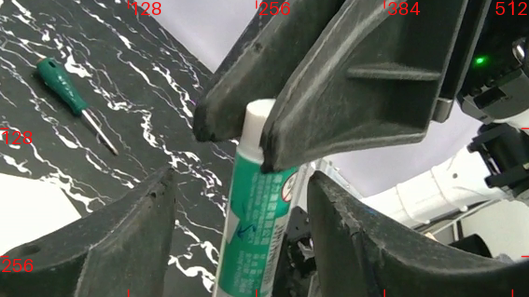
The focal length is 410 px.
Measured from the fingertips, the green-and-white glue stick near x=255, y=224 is 0.035 meters away.
